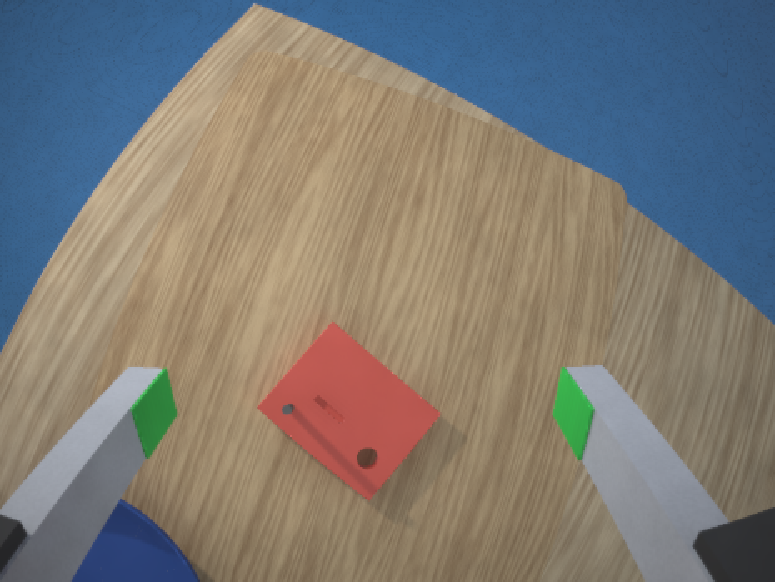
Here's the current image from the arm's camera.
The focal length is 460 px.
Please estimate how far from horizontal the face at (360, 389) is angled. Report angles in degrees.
About 0°
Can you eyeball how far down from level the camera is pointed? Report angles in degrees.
About 75°
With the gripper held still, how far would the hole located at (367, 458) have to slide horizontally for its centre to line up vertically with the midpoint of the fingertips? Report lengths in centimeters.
About 5 centimetres
